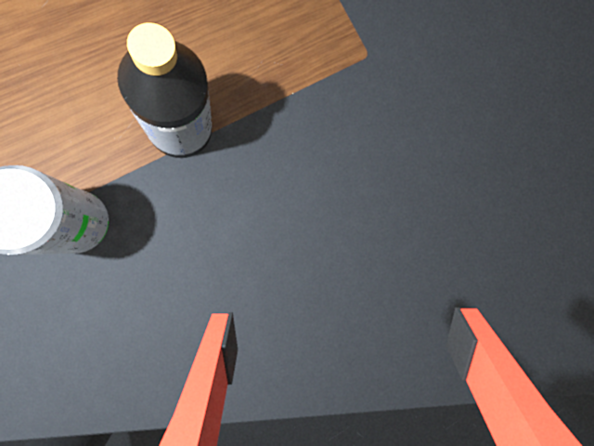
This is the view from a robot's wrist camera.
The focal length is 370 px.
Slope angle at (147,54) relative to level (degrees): 0°
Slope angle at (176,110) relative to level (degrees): 57°
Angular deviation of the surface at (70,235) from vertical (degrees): 0°
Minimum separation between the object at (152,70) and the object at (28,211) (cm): 8.1 cm
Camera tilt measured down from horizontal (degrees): 78°
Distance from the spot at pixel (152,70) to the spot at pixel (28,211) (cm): 13.8 cm
